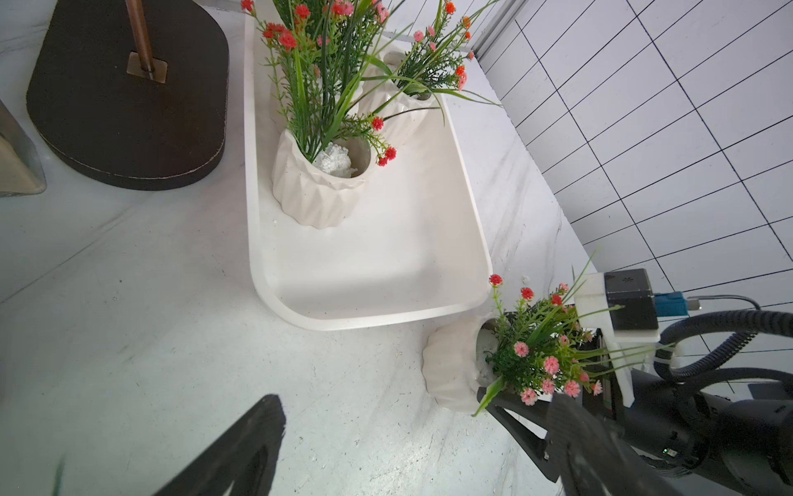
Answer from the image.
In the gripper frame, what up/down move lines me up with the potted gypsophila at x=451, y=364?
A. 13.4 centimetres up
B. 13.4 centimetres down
B
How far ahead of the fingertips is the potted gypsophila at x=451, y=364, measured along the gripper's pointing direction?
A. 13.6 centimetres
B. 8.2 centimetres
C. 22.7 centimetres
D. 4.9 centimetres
A
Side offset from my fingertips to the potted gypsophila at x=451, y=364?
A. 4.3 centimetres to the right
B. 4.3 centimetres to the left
A
